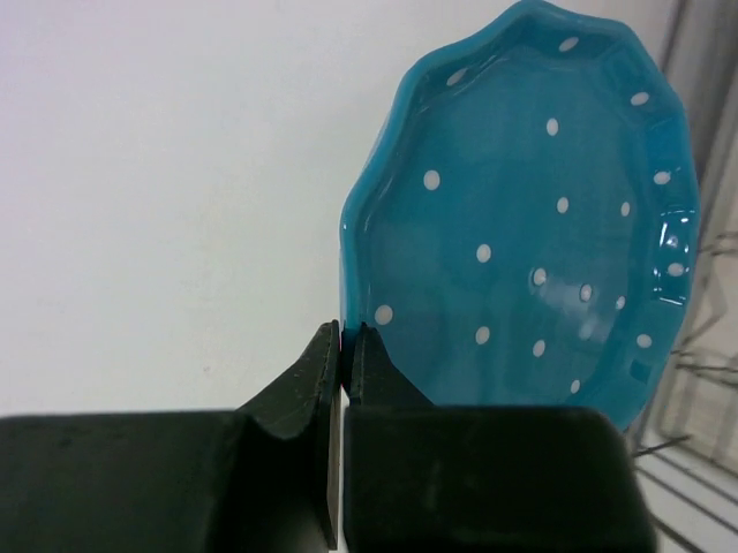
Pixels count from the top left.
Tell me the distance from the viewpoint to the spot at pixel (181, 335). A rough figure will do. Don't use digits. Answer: Thirty-one centimetres
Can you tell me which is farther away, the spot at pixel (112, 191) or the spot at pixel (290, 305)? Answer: The spot at pixel (290, 305)
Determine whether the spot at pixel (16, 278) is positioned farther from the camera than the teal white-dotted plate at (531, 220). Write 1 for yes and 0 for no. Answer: 1
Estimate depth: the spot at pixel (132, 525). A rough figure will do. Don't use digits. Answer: Three centimetres
